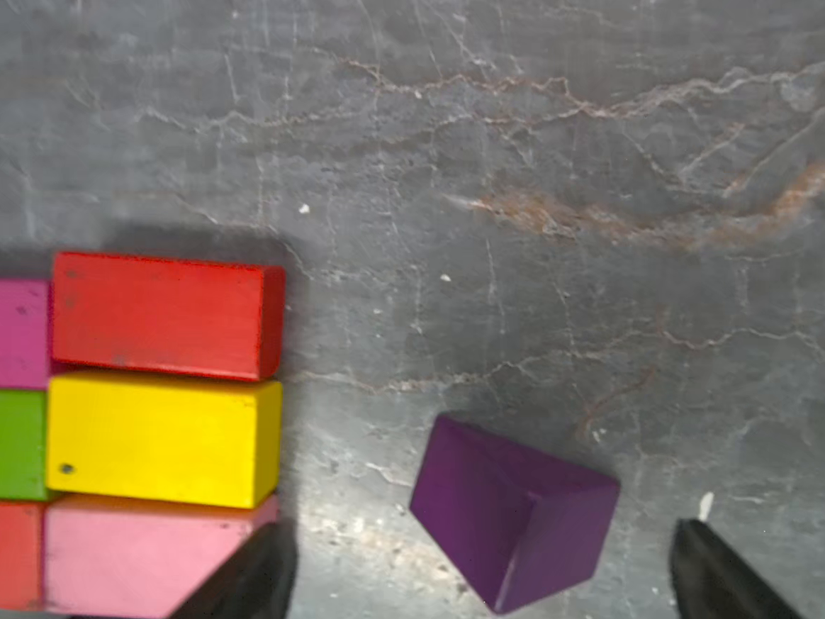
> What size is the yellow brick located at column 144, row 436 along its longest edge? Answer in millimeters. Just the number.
63
